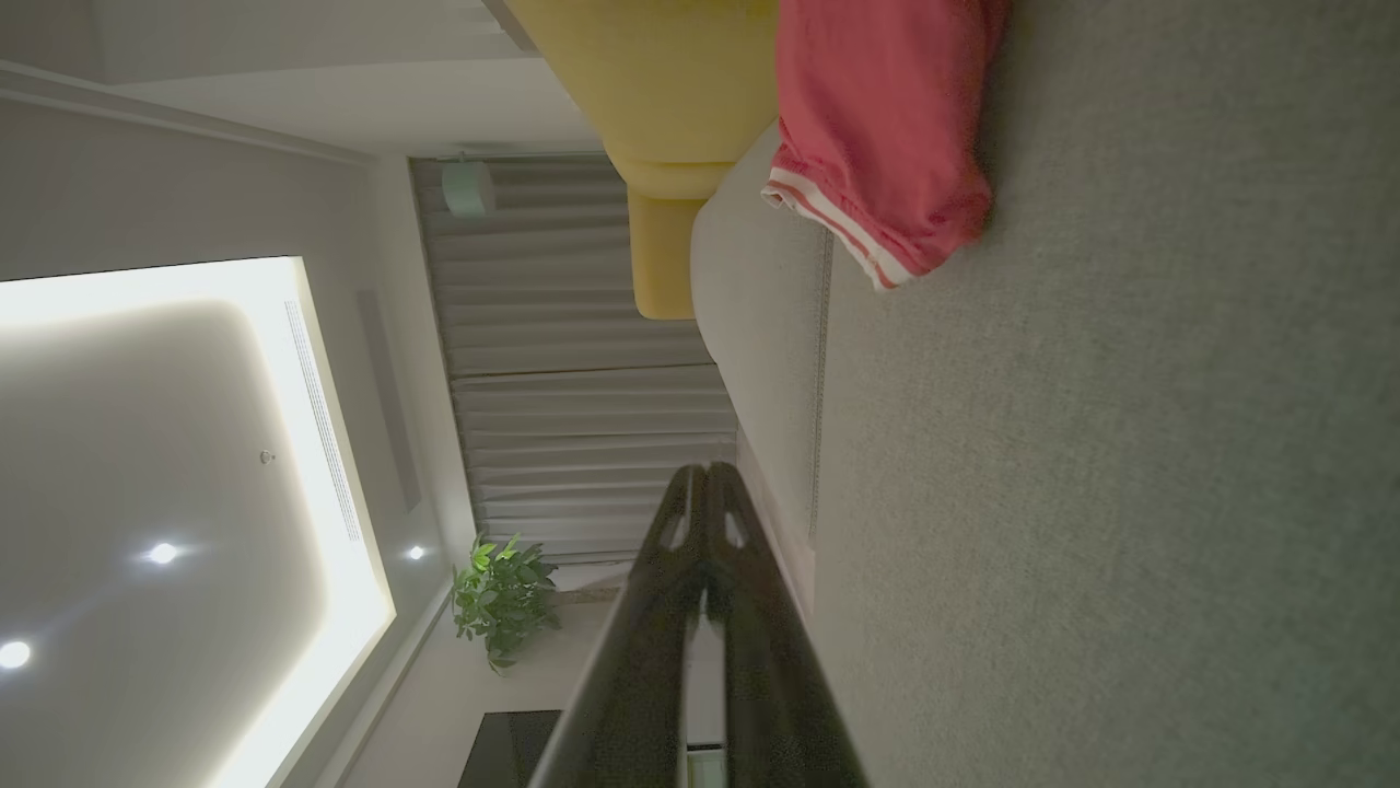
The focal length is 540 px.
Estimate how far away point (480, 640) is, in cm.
357.0
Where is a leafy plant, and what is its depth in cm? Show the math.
Position in the image: (503, 587)
Endpoints: (457, 634), (543, 562)
Size in the image = √((543 − 457)² + (634 − 562)²) = 112 px
Real size ≈ 70.9 cm
Distance from the camera = focal length × real size ÷ size in the image = 540 × 70.9 ÷ 112 = 341.8 cm
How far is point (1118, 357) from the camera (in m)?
0.134
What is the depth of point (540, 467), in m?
4.037
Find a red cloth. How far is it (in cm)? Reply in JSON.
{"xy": [882, 58], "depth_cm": 18.2}
